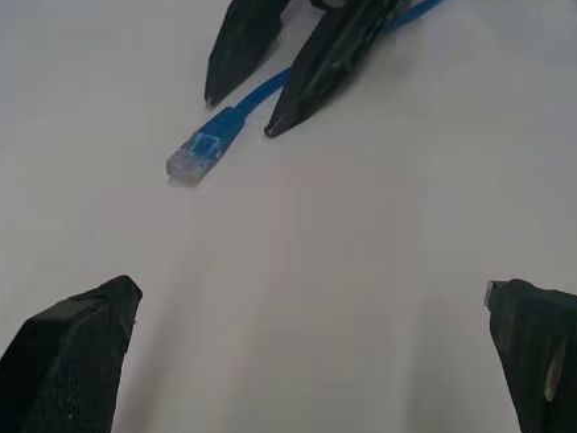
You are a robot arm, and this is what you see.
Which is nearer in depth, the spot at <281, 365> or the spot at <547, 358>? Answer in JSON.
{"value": "spot at <547, 358>"}
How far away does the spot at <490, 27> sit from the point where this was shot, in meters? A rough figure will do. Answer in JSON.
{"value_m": 0.25}
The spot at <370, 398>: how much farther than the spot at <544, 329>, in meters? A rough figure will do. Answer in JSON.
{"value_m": 0.06}
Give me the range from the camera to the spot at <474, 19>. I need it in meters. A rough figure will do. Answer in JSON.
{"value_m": 0.25}
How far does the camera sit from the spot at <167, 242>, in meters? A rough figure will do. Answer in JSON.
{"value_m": 0.18}
